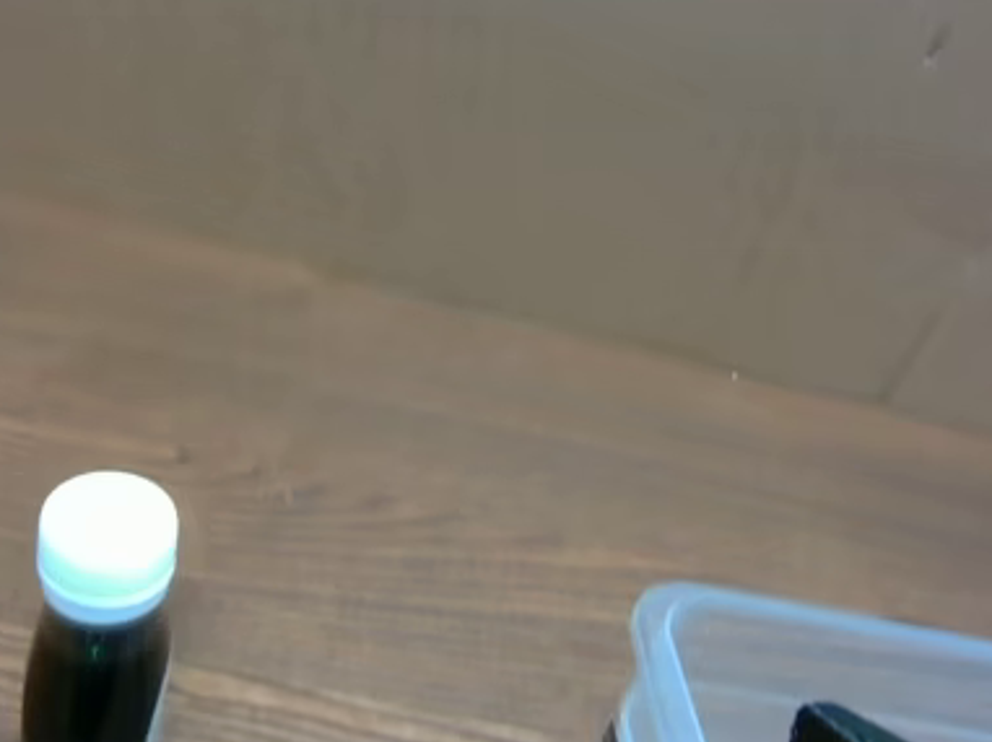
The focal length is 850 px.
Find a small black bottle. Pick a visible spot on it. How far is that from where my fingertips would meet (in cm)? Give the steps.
Where the fingertips would meet: at (371, 734), depth ≈ 9.5 cm
Small black bottle: at (97, 675), depth ≈ 18.7 cm
Forward = object depth − fingertip depth = 18.7 − 9.5 = 9.2 cm
Right of the fingertips ≈ -6.2 cm
Down from the fingertips ≈ 1.9 cm
Total distance = √(forward² + right² + down²) = √(9.2² + (-6.2)² + 1.9²) = 11.3 cm
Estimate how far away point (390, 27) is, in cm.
51.7
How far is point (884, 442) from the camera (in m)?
0.578
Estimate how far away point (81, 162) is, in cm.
57.7
